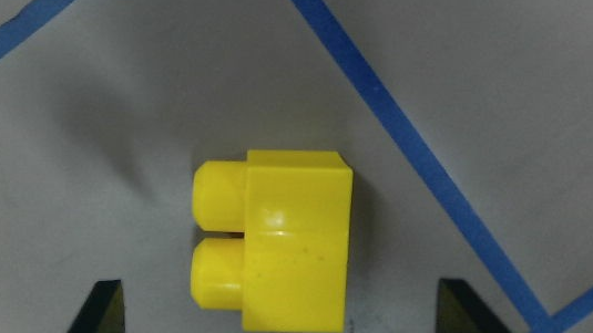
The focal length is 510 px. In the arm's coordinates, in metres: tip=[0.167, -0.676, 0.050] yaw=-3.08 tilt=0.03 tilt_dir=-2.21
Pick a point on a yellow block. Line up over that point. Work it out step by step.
Yellow block: at (280, 274)
Going straight down, the gripper lands at: (276, 256)
Gap right in the image ≈ 0.002 m
Gap up in the image ≈ -0.007 m
Image right, in the arm's axes = (cos(yaw), sin(yaw)) = (cos(-3.08), sin(-3.08)) = (-0.998, -0.062)
Image up, in the arm's axes = (-sin(yaw), cos(yaw)) = (0.062, -0.998)
Move = gap right * image right + gap up * image up = 0.002 * (-0.998, -0.062) + (-0.007) * (0.062, -0.998) = (-0.002, 0.007) m
Target = tip + move = (0.167, -0.676) + (-0.002, 0.007) = (0.165, -0.669) m
Length of the move = sqrt((-0.002)^2 + 0.007^2) = 0.007 m
Already lined up (within 0.02 m)? 0.007 < 0.02, so yes
